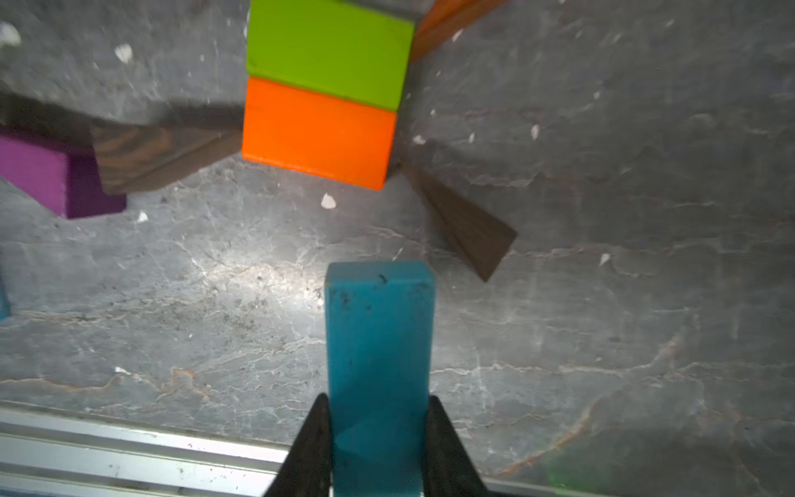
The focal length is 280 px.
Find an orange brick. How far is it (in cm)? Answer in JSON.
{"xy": [307, 131], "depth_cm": 11.2}
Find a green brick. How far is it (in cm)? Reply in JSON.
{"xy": [329, 47], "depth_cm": 10.6}
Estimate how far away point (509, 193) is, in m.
0.15
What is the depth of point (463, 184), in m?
0.15
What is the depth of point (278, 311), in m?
0.16
